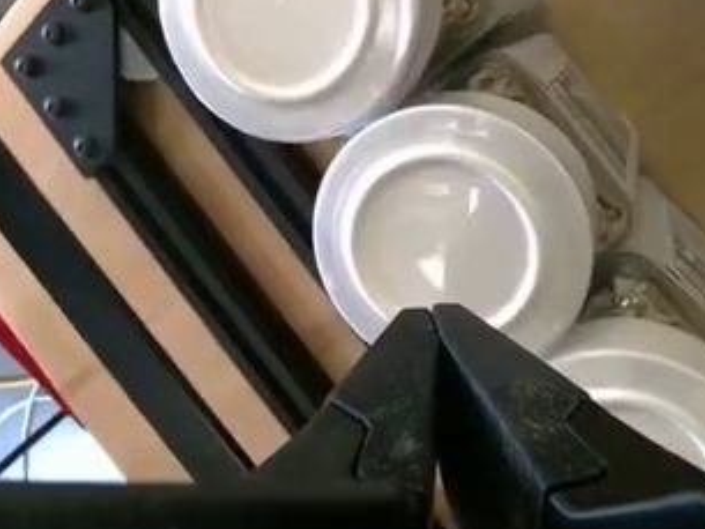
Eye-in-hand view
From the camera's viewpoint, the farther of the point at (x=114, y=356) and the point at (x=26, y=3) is the point at (x=26, y=3).
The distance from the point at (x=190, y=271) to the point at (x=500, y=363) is 23.2cm.
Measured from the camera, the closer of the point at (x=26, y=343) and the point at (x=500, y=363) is the point at (x=500, y=363).
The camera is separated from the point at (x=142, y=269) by 33.1cm.
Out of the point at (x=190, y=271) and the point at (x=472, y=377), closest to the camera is the point at (x=472, y=377).
